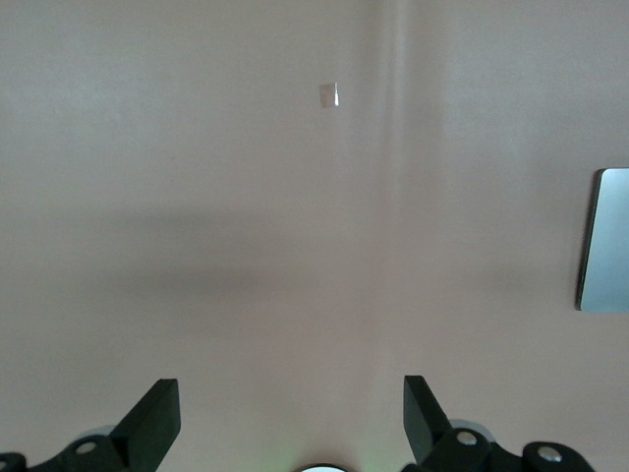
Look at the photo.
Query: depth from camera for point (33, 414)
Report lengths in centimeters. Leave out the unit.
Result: 64
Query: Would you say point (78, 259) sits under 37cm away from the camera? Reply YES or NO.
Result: NO
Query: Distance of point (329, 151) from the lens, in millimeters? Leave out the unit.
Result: 525
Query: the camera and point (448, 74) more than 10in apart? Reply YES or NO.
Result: YES
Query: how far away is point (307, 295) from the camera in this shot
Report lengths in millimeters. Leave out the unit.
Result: 576
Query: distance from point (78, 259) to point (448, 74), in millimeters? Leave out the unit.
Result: 595
